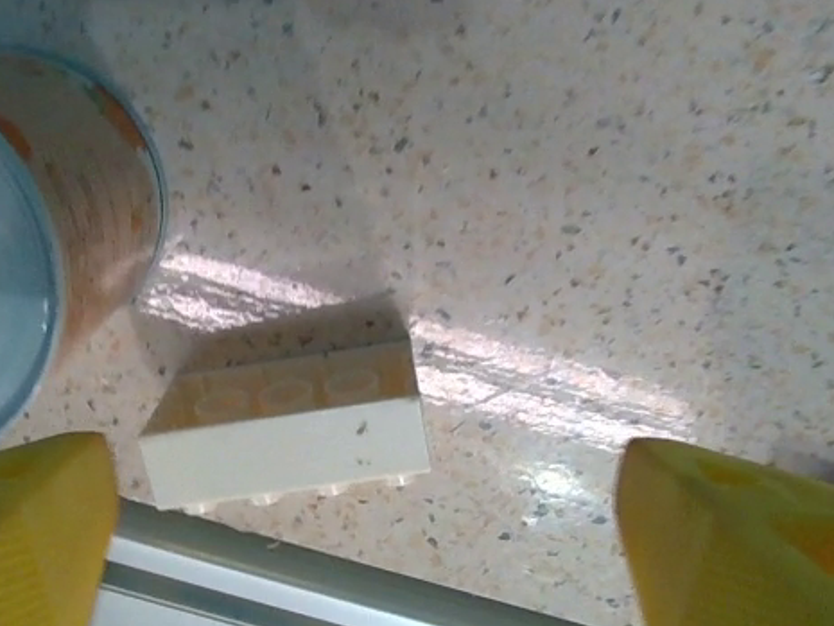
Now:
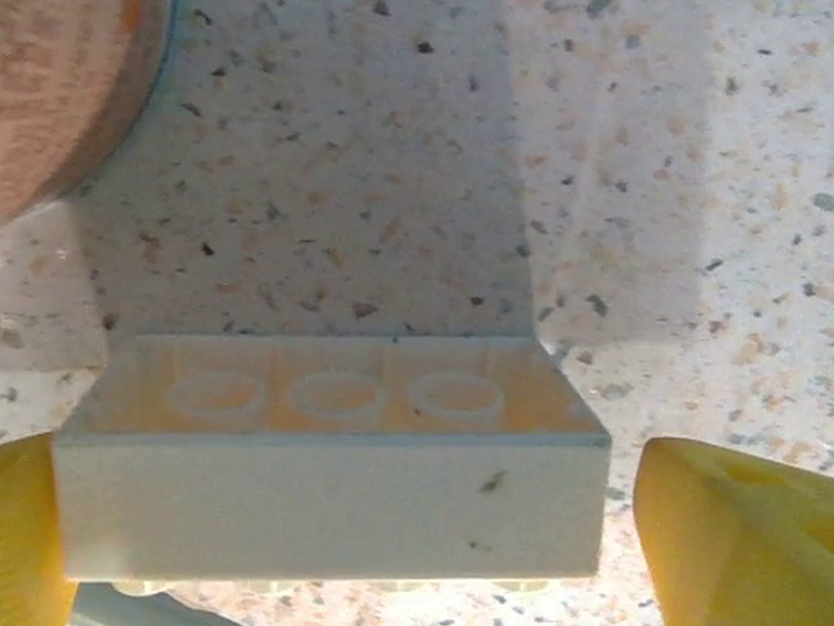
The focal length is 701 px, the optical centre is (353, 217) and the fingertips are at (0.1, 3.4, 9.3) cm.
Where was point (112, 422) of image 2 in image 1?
[166, 425]
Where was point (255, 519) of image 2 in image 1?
[245, 465]
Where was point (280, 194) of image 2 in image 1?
[242, 285]
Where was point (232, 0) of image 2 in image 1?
[193, 183]
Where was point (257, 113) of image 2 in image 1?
[220, 242]
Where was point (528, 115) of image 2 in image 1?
[374, 213]
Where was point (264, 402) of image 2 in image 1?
[247, 403]
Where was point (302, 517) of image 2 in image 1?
[268, 460]
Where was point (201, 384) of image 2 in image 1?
[213, 398]
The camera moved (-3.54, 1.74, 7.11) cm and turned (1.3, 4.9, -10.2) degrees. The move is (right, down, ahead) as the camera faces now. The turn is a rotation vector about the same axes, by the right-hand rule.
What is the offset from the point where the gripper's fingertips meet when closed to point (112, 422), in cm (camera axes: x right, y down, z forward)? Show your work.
In image 1: (166, 425)
Lens distortion: small
With the camera's turn undone = (166, 425) rotated by (-1.3, -4.9, 10.2) degrees = (62, 405)
Disparity in x = 62 − 112 = -50 px
Pixels from centre = 62 − 353 = -291 px
Depth = (focal length × move right − pixels from centre × move ahead) ÷ disparity = (701 × (-3.54) − (-291) × 7.11) ÷ (-50) = (-2481.54 − (-2069.01)) ÷ (-50) = -412.53 ÷ (-50) = 8.3 cm
Right of the camera = (x − centre x) × depth ÷ focal length = (112 − 353) × 8.3 ÷ 701 = -2.9 cm
Down from the camera = (y − centre y) × depth ÷ focal length = (422 − 217) × 8.3 ÷ 701 = 2.4 cm
From the fingertips = (right, down, depth) − fingertips = (-2.9, 2.4, 8.3) − (0.1, 3.4, 9.3) = (-3.0, -1.0, -1.0) cm
Would the fingertips close on that exact spot? maybe
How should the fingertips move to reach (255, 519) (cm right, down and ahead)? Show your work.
In image 1: (245, 465)
Lens distortion: small
With the camera's turn undone = (245, 465) rotated by (-1.3, -4.9, 10.2) degrees = (137, 459)
Disparity in x = 137 − 255 = -118 px
Pixels from centre = 137 − 353 = -216 px
Depth = (focal length × move right − pixels from centre × move ahead) ÷ disparity = (701 × (-3.54) − (-216) × 7.11) ÷ (-118) = (-2481.54 − (-1535.76)) ÷ (-118) = -945.78 ÷ (-118) = 8.0 cm
Right of the camera = (x − centre x) × depth ÷ focal length = (255 − 353) × 8.0 ÷ 701 = -1.1 cm
Down from the camera = (y − centre y) × depth ÷ focal length = (519 − 217) × 8.0 ÷ 701 = 3.4 cm
From the fingertips = (right, down, depth) − fingertips = (-1.1, 3.4, 8.0) − (0.1, 3.4, 9.3) = (-1.2, 0.0, -1.3) cm
Would the fingertips close on that exact spot? yes
